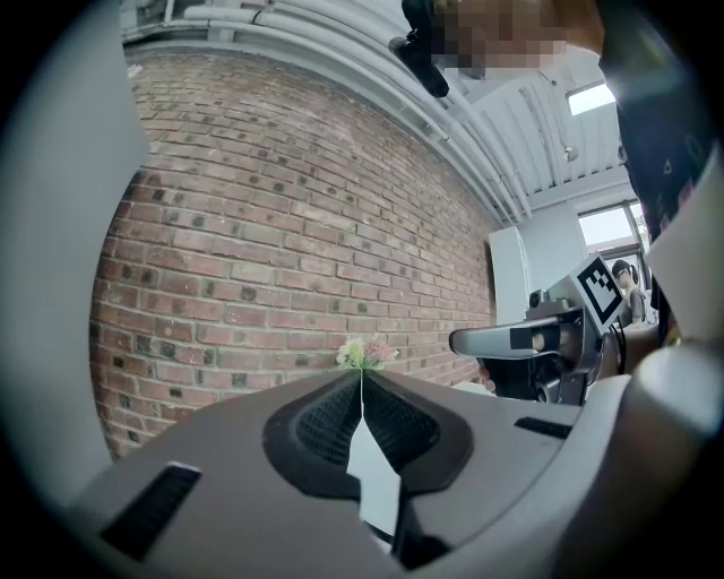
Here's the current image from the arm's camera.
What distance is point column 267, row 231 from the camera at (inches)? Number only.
18.7
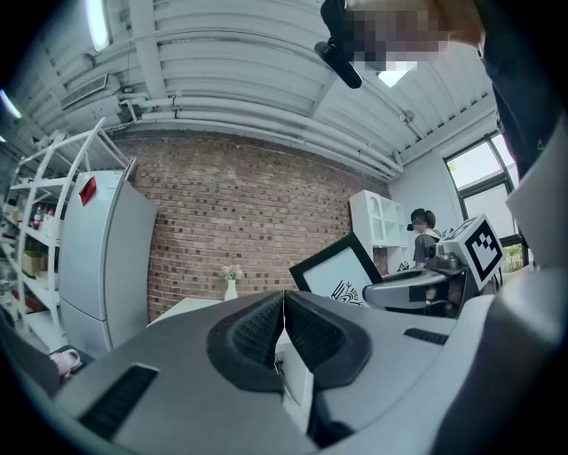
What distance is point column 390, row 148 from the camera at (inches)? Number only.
82.4
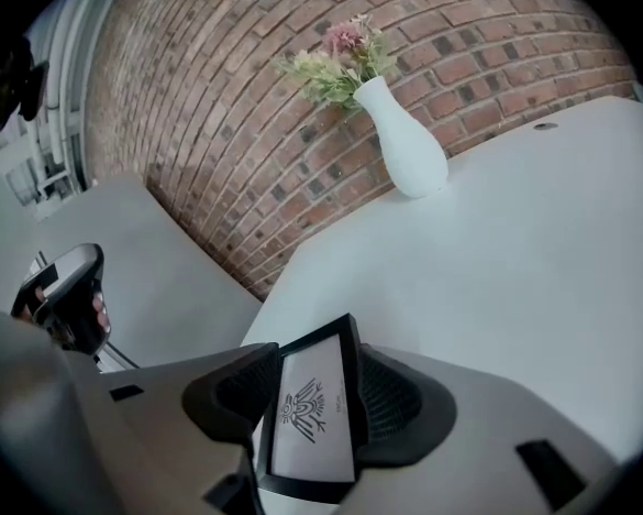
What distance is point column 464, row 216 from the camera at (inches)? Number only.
7.1
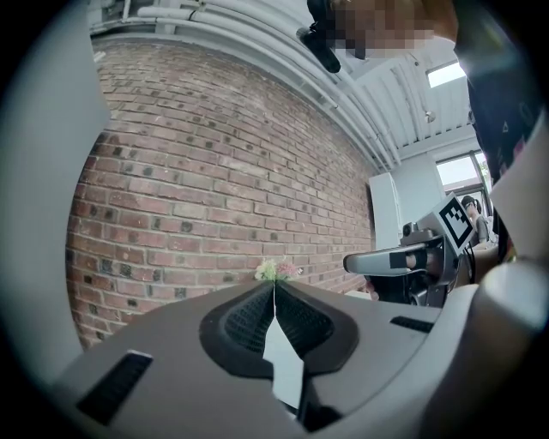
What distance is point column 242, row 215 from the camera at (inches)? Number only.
21.6
